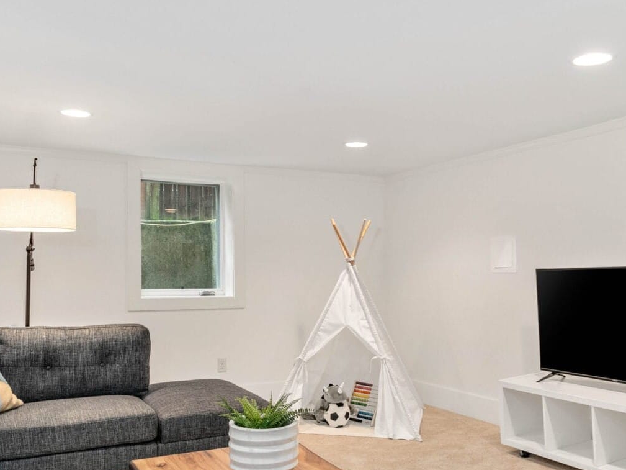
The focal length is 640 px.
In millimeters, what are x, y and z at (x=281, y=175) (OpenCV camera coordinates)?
(-273, -520, 5712)

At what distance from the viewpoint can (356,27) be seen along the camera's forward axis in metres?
2.46

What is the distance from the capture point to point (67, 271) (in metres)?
4.90

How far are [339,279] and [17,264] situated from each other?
7.83ft

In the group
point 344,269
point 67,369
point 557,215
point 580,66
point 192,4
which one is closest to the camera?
point 192,4

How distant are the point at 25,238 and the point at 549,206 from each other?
3.77 m

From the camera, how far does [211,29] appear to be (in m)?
2.51

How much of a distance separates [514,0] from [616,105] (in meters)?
1.71

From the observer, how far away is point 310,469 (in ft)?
7.86

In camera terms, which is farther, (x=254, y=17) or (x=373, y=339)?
(x=373, y=339)

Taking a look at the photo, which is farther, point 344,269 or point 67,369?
point 344,269

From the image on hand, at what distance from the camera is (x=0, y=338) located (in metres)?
3.59

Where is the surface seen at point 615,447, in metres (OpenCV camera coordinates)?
(1.72, 1.20, 3.46)

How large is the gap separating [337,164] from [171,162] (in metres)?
1.37

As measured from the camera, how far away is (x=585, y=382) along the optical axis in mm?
3849

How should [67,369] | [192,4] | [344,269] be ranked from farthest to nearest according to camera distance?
[344,269]
[67,369]
[192,4]

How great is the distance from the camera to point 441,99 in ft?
11.2

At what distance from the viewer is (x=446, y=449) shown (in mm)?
4073

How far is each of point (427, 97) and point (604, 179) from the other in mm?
1406

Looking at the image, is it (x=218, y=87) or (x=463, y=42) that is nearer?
(x=463, y=42)

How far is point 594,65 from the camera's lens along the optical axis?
2884mm

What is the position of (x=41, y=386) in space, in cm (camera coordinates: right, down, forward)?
(-150, 84, 357)

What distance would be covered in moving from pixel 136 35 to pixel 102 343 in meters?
1.91
